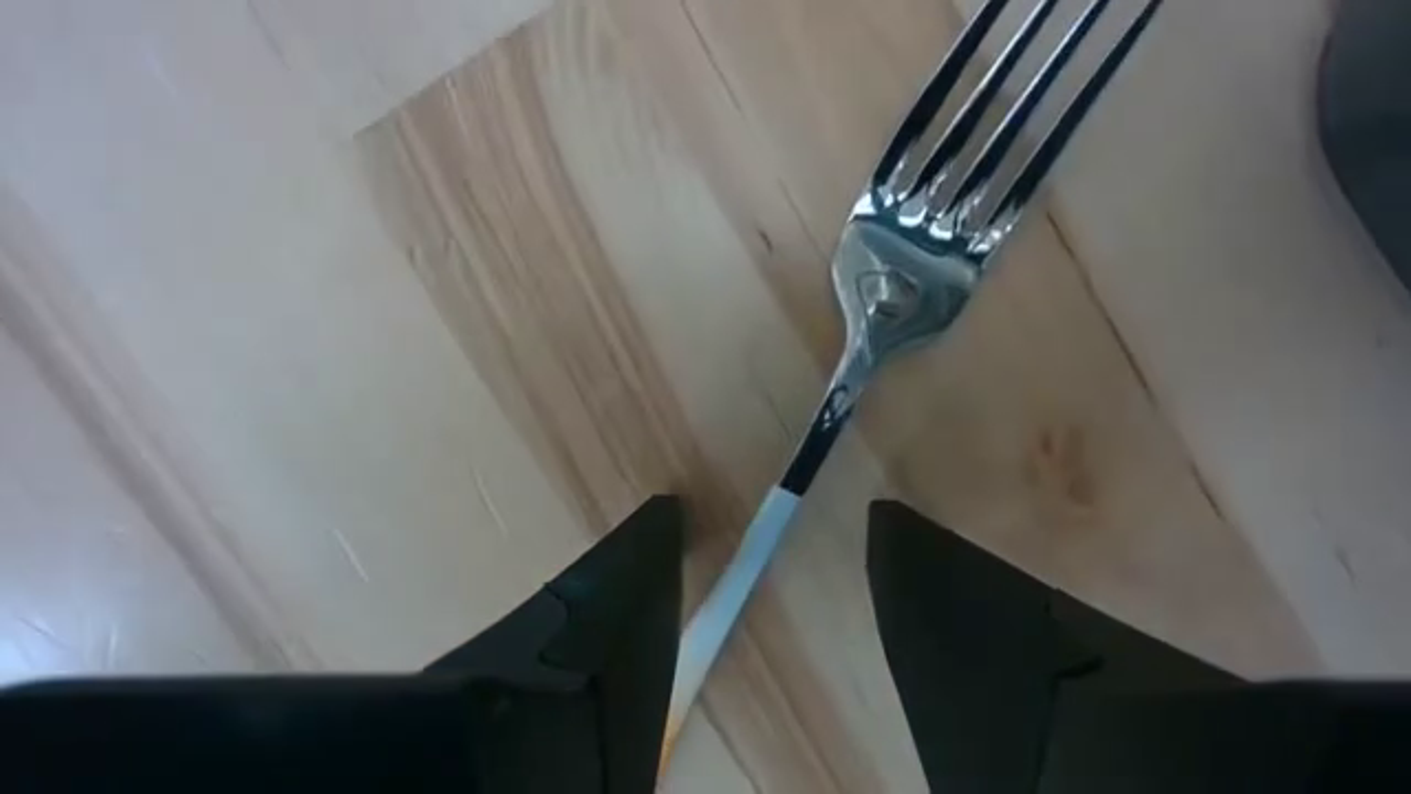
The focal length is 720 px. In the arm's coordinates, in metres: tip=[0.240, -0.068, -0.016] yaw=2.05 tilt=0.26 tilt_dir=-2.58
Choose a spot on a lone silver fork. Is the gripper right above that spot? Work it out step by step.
Lone silver fork: at (896, 279)
Going straight down, the gripper lands at: (777, 528)
Offset right in the picture ≈ 0.016 m
Offset up in the picture ≈ 0.037 m
Picture right, in the arm's axes = (cos(yaw), sin(yaw)) = (cos(2.05), sin(2.05)) = (-0.461, 0.887)
Picture up, in the arm's axes = (-sin(yaw), cos(yaw)) = (-0.887, -0.461)
Move = offset right · picture right + offset up · picture up = 0.016 · (-0.461, 0.887) + 0.037 · (-0.887, -0.461) = (-0.040, -0.003) m
Target = tip + move = (0.240, -0.068) + (-0.040, -0.003) = (0.200, -0.071) m
Distance to move = √((-0.040)² + (-0.003)²) = 0.040 m
Lined up (within 0.02 m)? 0.040 ≥ 0.02, so no
